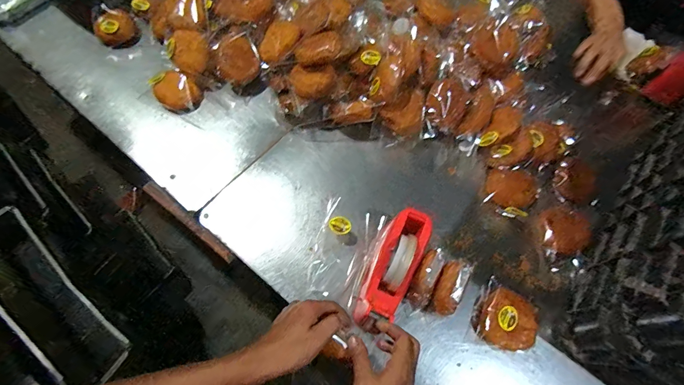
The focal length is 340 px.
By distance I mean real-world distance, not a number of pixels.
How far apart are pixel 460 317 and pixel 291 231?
1.138 feet

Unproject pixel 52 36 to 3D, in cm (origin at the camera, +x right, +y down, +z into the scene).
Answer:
(-71.3, -38.4, 84.9)

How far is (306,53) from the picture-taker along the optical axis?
2.279 feet

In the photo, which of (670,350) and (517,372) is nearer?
(670,350)

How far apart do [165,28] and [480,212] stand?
802 mm

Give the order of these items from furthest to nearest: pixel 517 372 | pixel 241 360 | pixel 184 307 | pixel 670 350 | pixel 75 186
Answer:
pixel 184 307 > pixel 75 186 > pixel 517 372 > pixel 670 350 > pixel 241 360

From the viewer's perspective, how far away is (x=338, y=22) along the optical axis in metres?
0.731

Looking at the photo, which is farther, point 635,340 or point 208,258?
point 208,258

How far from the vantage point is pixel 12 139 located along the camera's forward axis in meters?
0.892

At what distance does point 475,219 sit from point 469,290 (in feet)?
0.461

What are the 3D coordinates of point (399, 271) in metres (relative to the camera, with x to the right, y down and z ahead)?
(0.090, 0.124, 0.538)

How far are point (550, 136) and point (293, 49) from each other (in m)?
0.562

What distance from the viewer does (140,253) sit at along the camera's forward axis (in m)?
1.133

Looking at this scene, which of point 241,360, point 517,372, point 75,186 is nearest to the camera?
point 241,360

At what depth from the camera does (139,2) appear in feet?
2.709

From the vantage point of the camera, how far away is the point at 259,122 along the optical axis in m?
0.755

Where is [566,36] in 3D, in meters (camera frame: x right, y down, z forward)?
(0.643, -0.447, 0.988)

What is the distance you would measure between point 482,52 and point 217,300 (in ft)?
3.823

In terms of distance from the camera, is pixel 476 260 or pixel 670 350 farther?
pixel 476 260

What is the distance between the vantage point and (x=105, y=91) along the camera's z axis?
77.8 centimetres

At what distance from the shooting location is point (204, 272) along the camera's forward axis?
1.257m

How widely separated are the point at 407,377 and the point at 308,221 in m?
0.337

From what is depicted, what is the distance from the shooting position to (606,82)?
0.883 m
